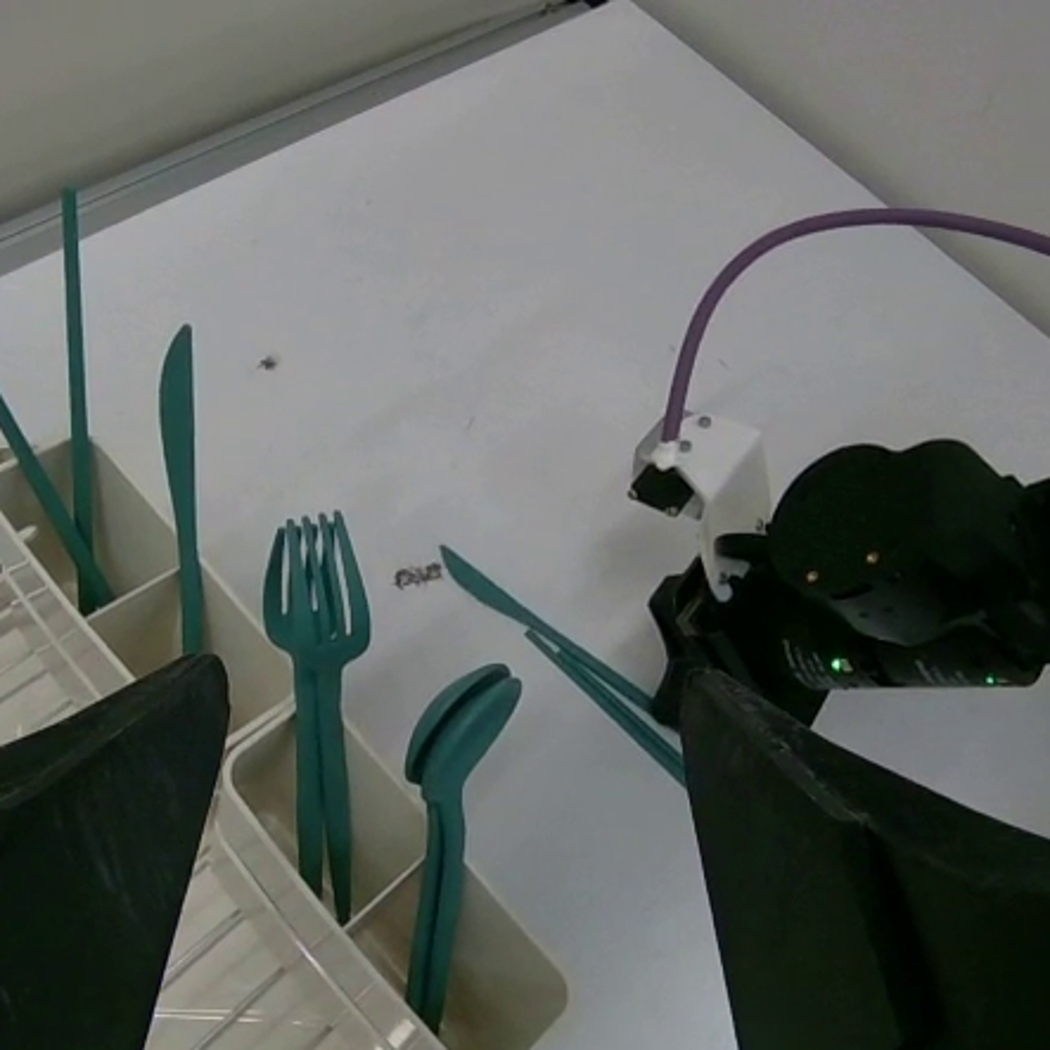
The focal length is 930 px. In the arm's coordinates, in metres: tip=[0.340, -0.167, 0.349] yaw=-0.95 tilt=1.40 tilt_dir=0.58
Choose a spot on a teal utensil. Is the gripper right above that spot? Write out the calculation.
Teal utensil: pixel (178, 385)
Where the gripper would land: (330, 958)
Offset right in the image ≈ -0.072 m
Offset up in the image ≈ 0.134 m
Image right, in the arm's axes = (cos(yaw), sin(yaw)) = (cos(-0.95), sin(-0.95)) = (0.582, -0.813)
Image up, in the arm's axes = (-sin(yaw), cos(yaw)) = (0.813, 0.582)
Move = offset right × image right + offset up × image up = -0.072 × (0.582, -0.813) + 0.134 × (0.813, 0.582) = (0.067, 0.137) m
Goal = tip + move = (0.340, -0.167) + (0.067, 0.137) = (0.407, -0.030) m
Distance to move = √(0.067² + 0.137²) = 0.153 m
Lined up (within 0.02 m)? 0.153 ≥ 0.02, so no
